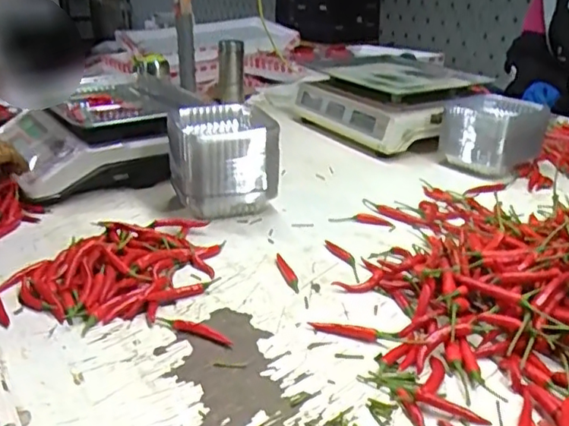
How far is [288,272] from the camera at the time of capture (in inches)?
27.33

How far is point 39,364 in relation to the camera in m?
0.536

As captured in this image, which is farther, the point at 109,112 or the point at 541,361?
the point at 109,112

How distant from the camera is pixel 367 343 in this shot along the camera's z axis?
574 mm

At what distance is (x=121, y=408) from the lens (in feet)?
1.603

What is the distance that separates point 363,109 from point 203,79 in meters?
0.907

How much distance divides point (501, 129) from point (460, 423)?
63.4cm

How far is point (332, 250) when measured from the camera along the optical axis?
75.7 centimetres

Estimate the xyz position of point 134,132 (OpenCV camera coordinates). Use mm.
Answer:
(-237, -127, 937)

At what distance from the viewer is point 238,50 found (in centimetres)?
144.8

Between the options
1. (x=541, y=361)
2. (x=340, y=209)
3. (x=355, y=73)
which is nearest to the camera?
(x=541, y=361)

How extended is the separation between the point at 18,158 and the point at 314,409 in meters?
0.561

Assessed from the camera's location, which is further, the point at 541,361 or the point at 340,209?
the point at 340,209

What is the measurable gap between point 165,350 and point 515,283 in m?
0.353

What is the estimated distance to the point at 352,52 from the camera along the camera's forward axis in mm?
2246

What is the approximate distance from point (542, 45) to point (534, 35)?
4.2 centimetres

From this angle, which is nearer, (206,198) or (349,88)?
(206,198)

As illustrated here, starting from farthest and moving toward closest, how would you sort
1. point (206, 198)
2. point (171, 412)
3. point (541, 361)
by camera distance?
point (206, 198) → point (541, 361) → point (171, 412)

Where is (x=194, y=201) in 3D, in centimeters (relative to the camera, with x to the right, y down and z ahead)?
(-12.3, -1.6, 81.6)

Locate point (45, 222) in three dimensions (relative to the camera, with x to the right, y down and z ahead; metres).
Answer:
(-0.323, 0.012, 0.800)

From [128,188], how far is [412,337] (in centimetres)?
50.2

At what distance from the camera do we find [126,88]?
123.2 centimetres

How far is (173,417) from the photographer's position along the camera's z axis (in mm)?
479
